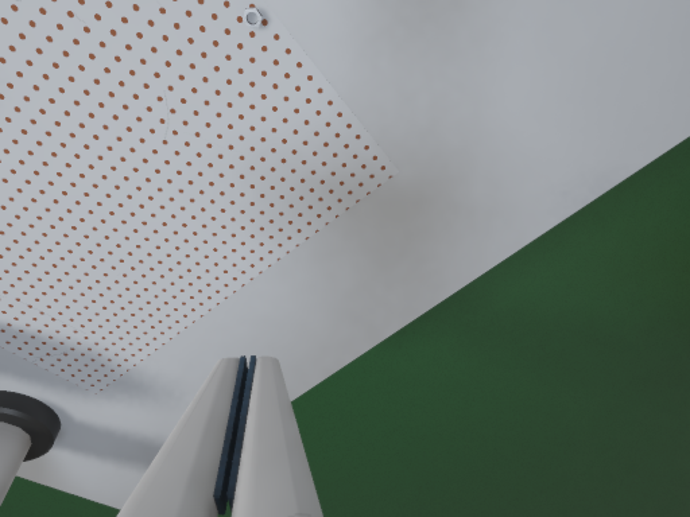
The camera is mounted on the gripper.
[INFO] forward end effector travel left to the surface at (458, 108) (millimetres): 222
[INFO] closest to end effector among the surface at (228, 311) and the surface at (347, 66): surface at (347, 66)
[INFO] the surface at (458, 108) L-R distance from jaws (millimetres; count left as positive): -110
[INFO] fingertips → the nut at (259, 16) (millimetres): 216
